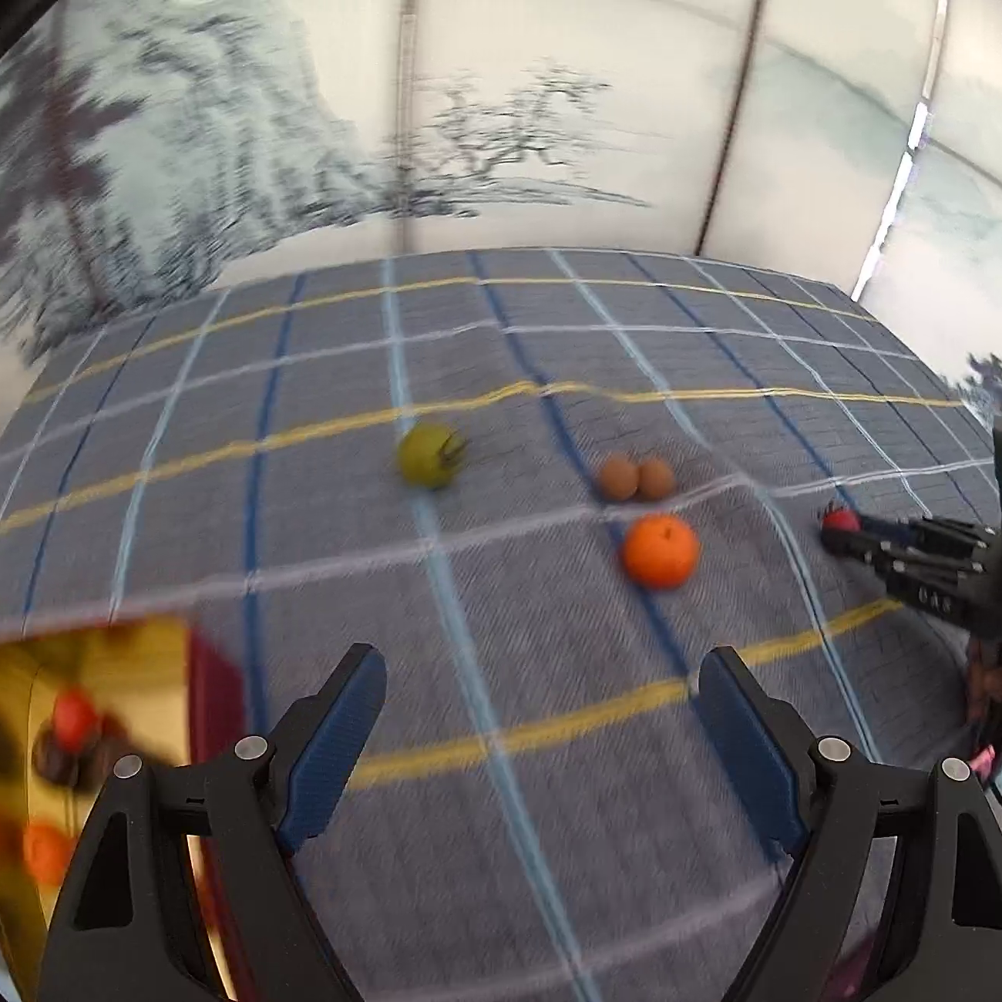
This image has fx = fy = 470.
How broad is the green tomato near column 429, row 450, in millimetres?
approximately 37 millimetres
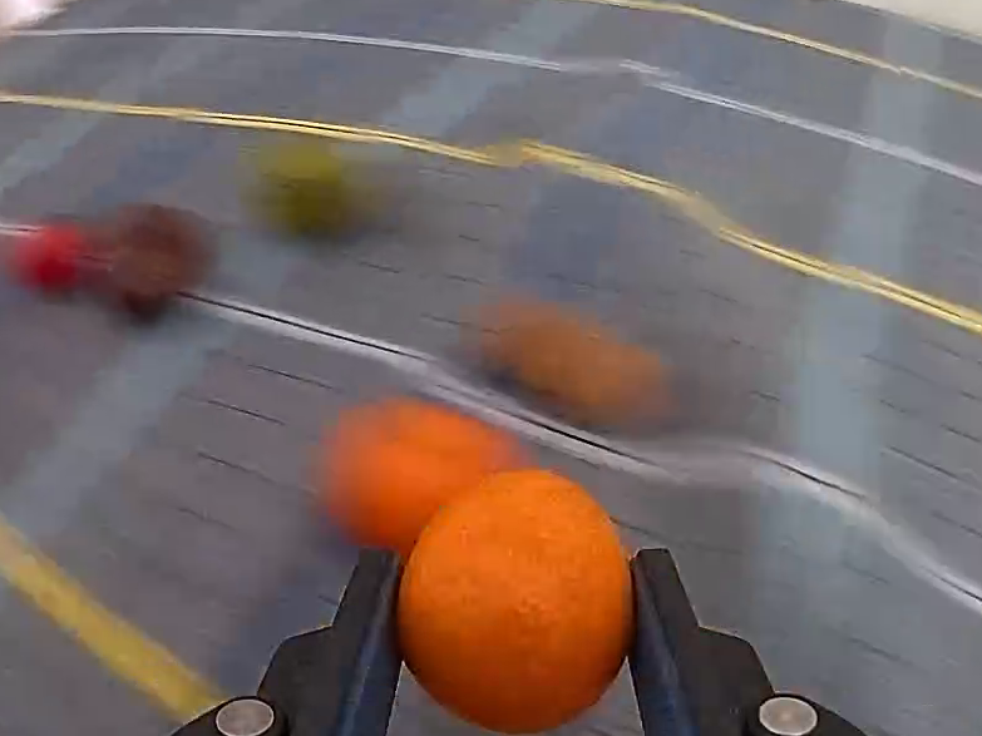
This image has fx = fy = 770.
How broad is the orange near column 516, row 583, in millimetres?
approximately 33 millimetres
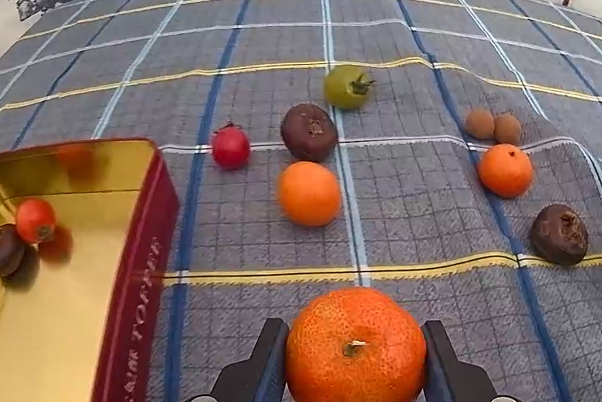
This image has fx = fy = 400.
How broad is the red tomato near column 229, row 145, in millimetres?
approximately 27 millimetres
